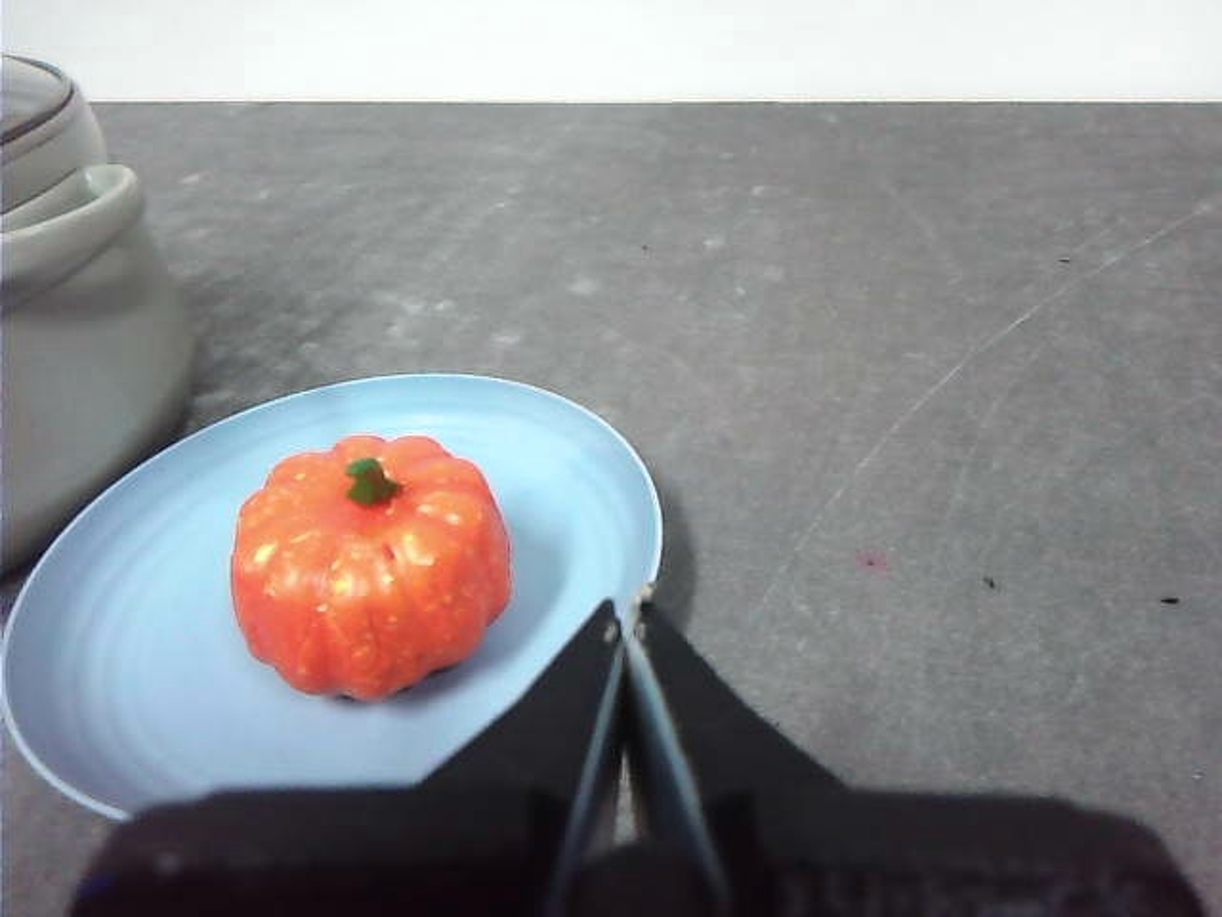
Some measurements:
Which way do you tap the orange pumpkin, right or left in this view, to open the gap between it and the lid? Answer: Right.
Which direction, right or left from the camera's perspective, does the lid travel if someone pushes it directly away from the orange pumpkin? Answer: Left.
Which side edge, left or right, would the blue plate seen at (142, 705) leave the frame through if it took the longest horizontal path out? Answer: Right.
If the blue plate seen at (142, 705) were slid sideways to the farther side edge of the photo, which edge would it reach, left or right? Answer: Right.
